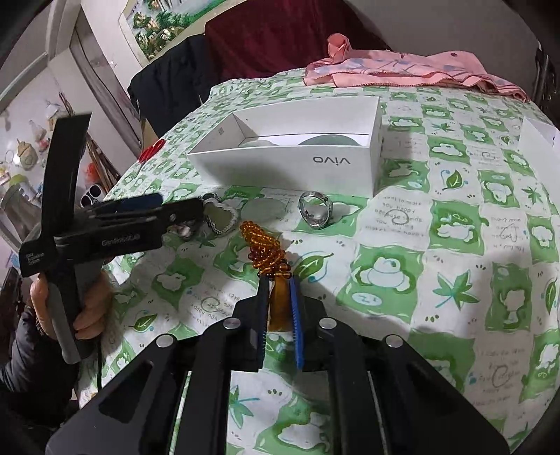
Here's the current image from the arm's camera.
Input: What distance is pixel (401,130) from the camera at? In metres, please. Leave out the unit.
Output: 0.187
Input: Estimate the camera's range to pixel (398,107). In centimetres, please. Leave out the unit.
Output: 21.9
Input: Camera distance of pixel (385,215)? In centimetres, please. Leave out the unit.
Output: 13.3
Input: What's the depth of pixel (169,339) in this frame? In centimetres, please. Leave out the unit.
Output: 6.5
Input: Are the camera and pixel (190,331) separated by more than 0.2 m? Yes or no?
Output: No.
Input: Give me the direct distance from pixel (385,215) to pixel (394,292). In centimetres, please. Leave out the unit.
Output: 5.5
